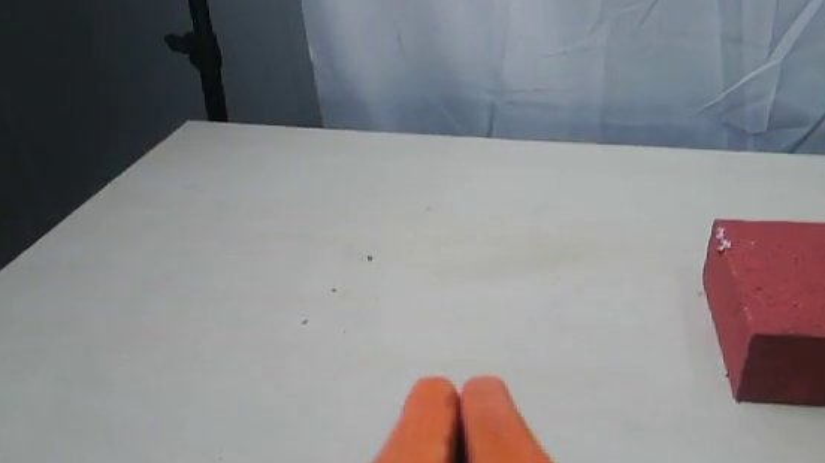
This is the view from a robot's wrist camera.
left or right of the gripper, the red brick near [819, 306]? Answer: right
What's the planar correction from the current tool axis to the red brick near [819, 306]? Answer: right: 19.5 cm / down: 10.1 cm
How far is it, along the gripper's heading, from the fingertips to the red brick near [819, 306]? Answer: 25.7 cm
